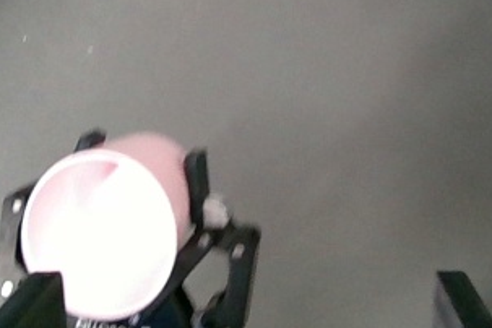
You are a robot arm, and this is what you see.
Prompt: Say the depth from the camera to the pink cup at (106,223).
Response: approx. 32.7 cm

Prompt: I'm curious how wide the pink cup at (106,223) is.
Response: approx. 8.3 cm

